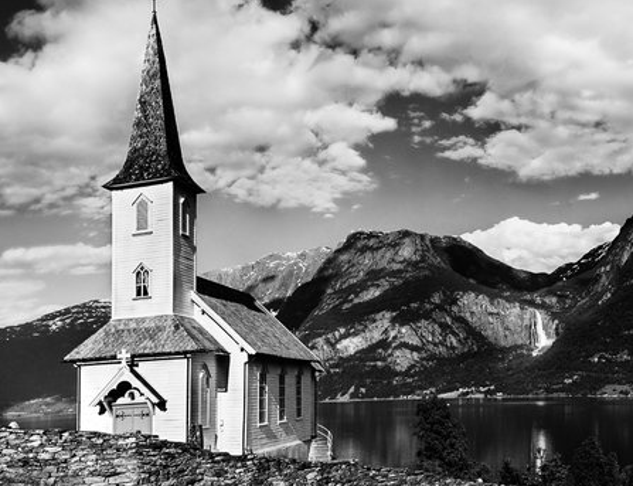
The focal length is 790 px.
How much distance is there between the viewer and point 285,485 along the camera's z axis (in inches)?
981

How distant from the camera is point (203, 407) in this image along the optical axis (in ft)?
126

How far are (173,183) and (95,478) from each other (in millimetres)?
20629

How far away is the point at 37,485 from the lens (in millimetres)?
23299

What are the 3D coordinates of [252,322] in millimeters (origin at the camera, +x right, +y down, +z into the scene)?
(-3756, 4681, 46546)

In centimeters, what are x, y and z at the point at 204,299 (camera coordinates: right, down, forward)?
(-595, 302, 4203)

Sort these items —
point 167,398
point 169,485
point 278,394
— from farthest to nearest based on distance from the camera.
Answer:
point 278,394 > point 167,398 > point 169,485

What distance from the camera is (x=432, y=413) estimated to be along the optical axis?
250 ft

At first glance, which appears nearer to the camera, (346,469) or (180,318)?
(346,469)

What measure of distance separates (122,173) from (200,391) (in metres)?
13.0

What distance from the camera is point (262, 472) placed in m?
25.0

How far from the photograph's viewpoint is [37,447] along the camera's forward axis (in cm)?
2454

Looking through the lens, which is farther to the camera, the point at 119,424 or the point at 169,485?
the point at 119,424

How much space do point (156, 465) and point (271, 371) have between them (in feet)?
66.7

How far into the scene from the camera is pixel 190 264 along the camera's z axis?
140 ft

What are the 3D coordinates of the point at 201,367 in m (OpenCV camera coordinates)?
(-5.62, 6.11, 38.66)

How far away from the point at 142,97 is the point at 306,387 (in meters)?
20.6

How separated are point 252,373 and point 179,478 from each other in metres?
17.1

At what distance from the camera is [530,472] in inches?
3120

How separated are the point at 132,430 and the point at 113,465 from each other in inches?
548

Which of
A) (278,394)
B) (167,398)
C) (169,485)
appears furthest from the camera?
(278,394)

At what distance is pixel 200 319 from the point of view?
4172 centimetres

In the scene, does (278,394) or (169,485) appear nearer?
(169,485)
